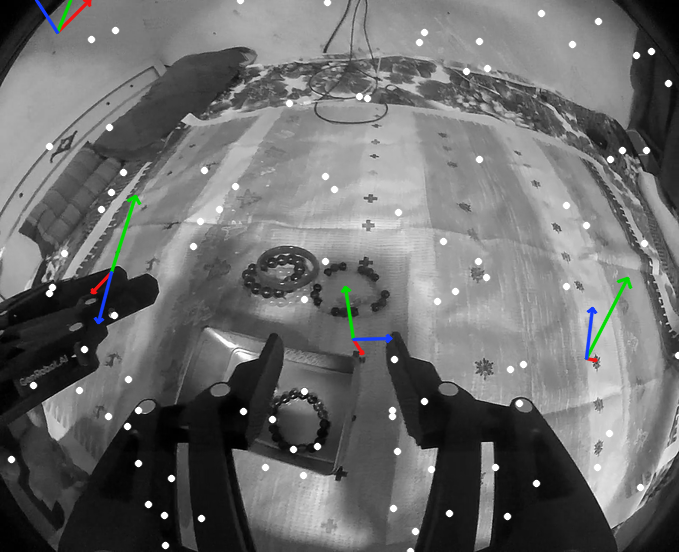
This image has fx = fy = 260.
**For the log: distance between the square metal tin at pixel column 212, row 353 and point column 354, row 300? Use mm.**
157

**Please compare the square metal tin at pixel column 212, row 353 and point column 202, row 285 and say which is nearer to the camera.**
square metal tin at pixel column 212, row 353

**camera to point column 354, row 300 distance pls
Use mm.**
284

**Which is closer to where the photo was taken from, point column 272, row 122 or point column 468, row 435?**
point column 468, row 435

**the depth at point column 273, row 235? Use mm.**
342

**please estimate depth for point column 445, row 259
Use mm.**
297

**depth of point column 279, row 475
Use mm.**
188

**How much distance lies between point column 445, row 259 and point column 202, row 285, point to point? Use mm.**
305

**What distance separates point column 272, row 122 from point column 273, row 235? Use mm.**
367

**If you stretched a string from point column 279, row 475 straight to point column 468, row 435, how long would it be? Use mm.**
213

